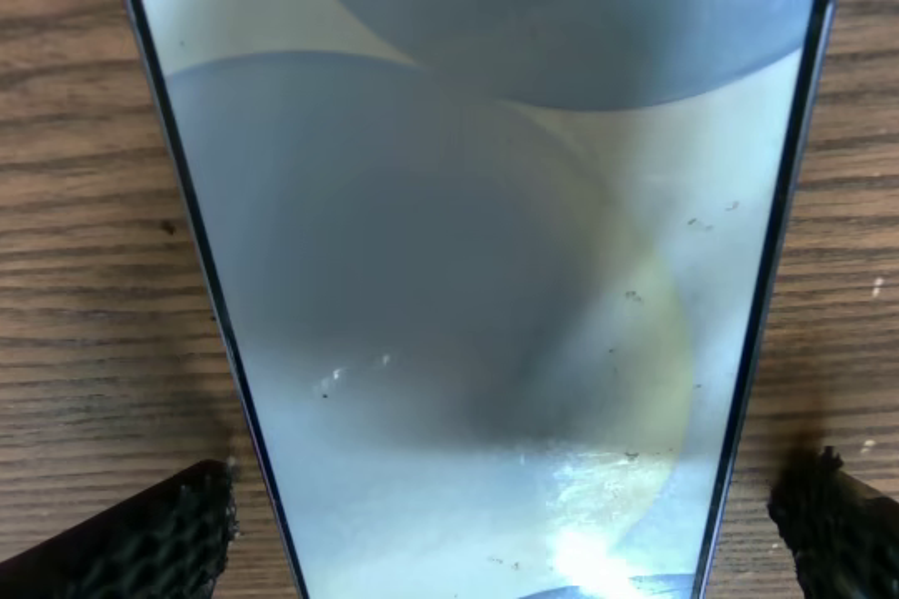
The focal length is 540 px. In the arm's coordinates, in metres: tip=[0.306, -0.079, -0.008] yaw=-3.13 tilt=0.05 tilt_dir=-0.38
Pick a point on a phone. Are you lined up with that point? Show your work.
Phone: pixel (486, 173)
Where the gripper would land: (488, 491)
Gap right in the picture ≈ 0.000 m
Gap up in the picture ≈ 0.056 m
Picture right, in the arm's axes = (cos(yaw), sin(yaw)) = (cos(-3.13), sin(-3.13)) = (-1.000, -0.012)
Picture up, in the arm's axes = (-sin(yaw), cos(yaw)) = (0.012, -1.000)
Move = gap right × picture right + gap up × picture up = 0.000 × (-1.000, -0.012) + 0.056 × (0.012, -1.000) = (0.001, -0.056) m
Target = tip + move = (0.306, -0.079) + (0.001, -0.056) = (0.307, -0.135) m
Distance to move = √(0.001² + (-0.056)²) = 0.056 m
Lined up (within 0.02 m)? 0.056 ≥ 0.02, so no
